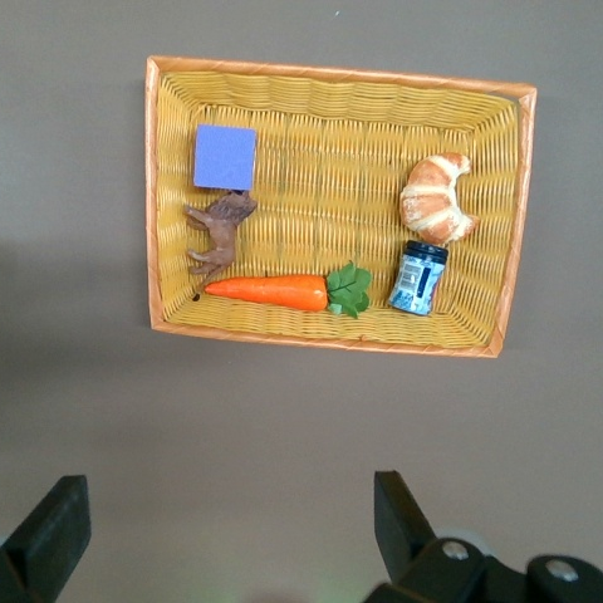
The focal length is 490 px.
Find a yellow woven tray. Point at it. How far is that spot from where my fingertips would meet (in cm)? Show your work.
Where the fingertips would meet: pixel (233, 480), depth ≈ 16.4 cm
Yellow woven tray: pixel (342, 132), depth ≈ 54.7 cm
Forward = object depth − fingertip depth = 54.7 − 16.4 = 38.3 cm
Right of the fingertips ≈ 9.7 cm
Down from the fingertips ≈ -25.3 cm
Total distance = √(forward² + right² + down²) = √(38.3² + 9.7² + (-25.3)²) = 46.9 cm
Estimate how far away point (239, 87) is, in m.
0.499
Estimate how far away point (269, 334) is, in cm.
53.7
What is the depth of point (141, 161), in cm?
56.1
